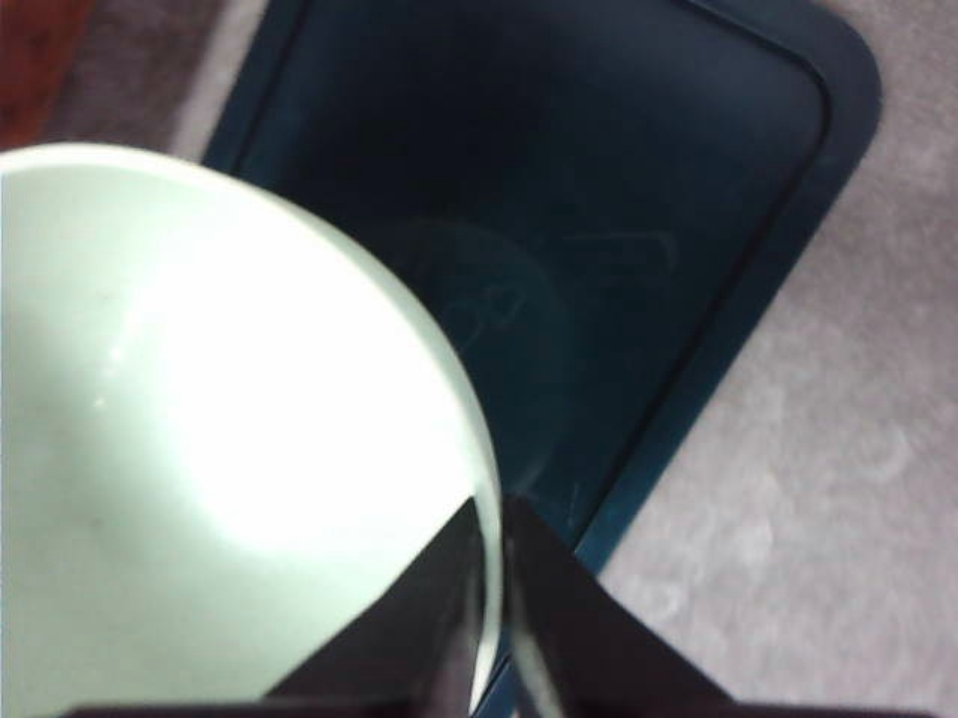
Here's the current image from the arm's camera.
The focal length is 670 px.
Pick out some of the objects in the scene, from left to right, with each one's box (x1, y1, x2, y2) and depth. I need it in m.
1. reddish brown object: [0, 0, 94, 150], 0.195 m
2. dark blue tray: [207, 0, 880, 570], 0.183 m

